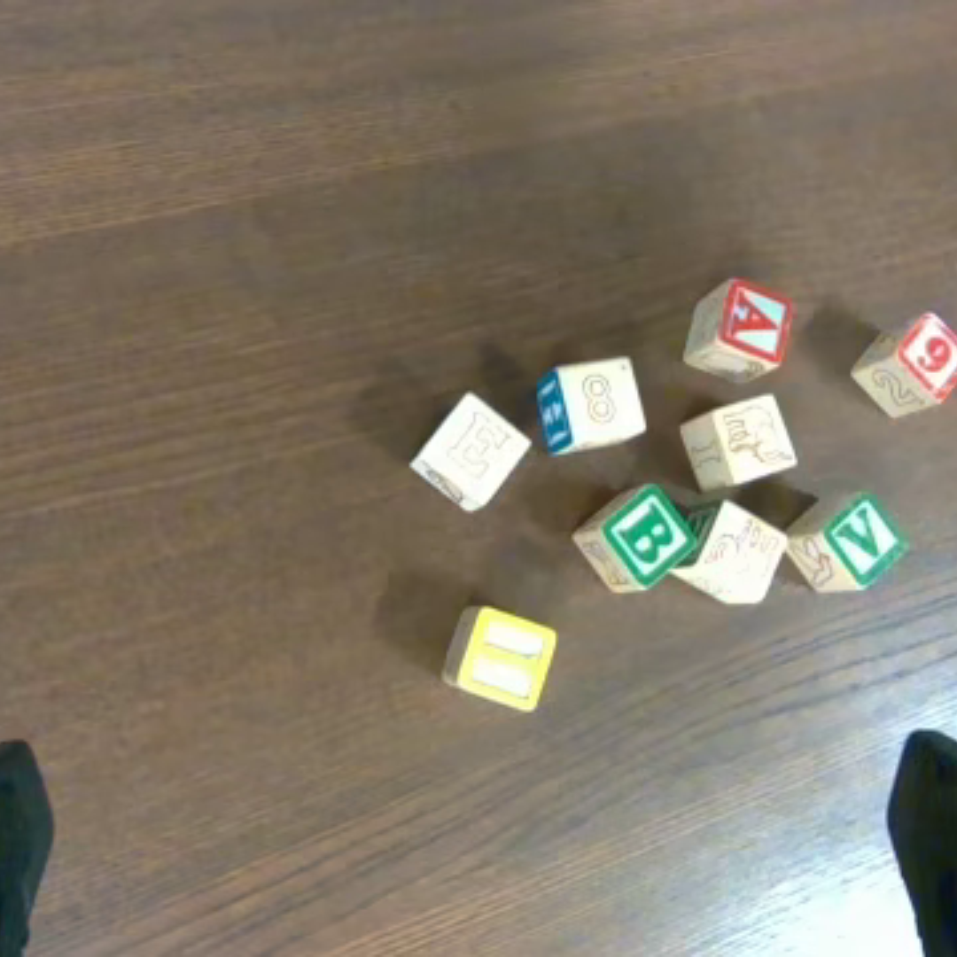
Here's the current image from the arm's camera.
Query: Asked to hand over the left-hand one of the two as seen in the picture, which would you give, the red-and-white cube at column 913, row 362 or the green-marked cube at column 636, row 540?
Result: the green-marked cube
Query: Would telling the robot to swing its gripper leftward in the camera frame send it toward it or away from it, with respect to the red-and-white cube at column 913, row 362?
Result: away from it
Query: If the gripper closed right now aiming at the green-marked cube at column 636, row 540, on which side of the gripper, from the camera's view, would the green-marked cube at column 636, row 540 be left behind, right or left?
Result: right
Query: Taking image rows numbered from the bottom, is the row of the green-marked cube at column 636, row 540 minus the row of the red-and-white cube at column 913, row 362 negative or positive?
Result: negative
